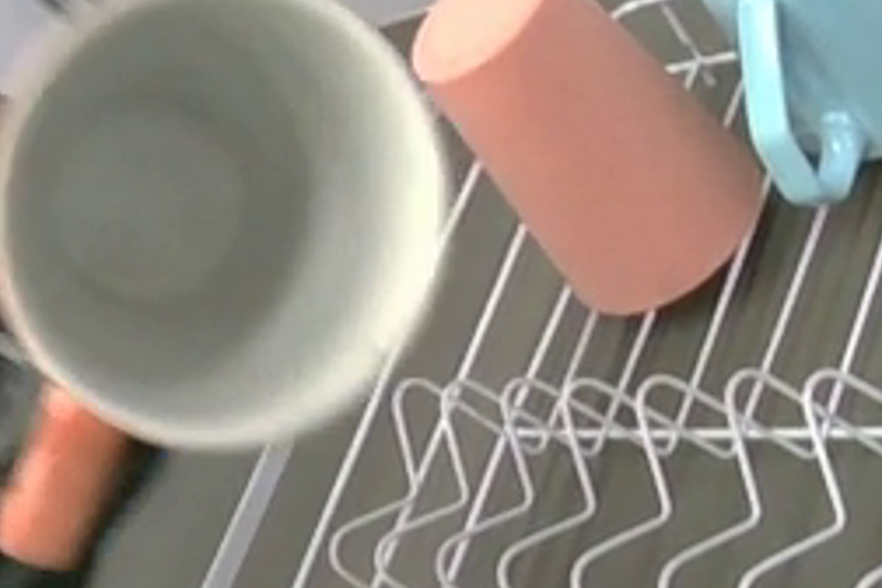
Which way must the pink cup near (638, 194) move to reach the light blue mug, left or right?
right

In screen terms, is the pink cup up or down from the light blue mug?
down

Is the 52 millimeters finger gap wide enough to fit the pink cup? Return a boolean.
false

